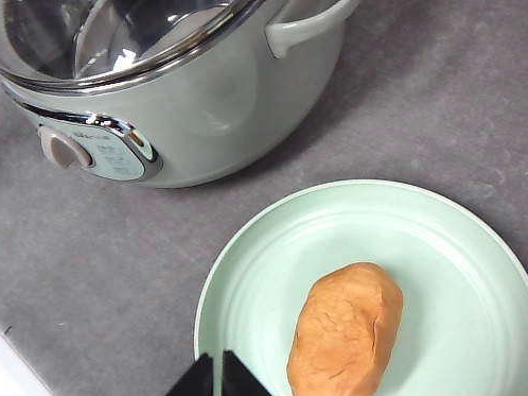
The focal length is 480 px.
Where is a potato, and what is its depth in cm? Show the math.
Location: (345, 338)
Edges: (296, 323), (391, 355)
Size in the image = sqrt((391 - 296)^2 + (355 - 323)^2) = 100 px
Actual size ≈ 5.5 cm
Depth = focal length * actual size / size in the image = 480 * 5.5 / 100 = 26.4 cm
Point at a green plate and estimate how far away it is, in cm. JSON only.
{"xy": [461, 235], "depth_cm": 29.5}
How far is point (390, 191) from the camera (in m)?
0.311
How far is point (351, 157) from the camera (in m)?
0.353
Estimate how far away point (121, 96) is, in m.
0.269
